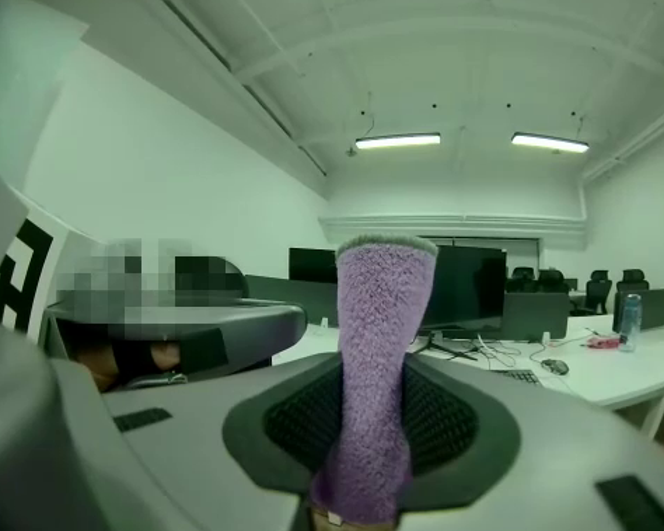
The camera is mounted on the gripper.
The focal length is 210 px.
In camera coordinates, the spot at 415,296 has a depth of 0.10 m.
The range from the camera to the spot at 268,191 is 3.09 m.
Straight-line distance, the spot at 209,192 to the spot at 415,296: 2.76 m.
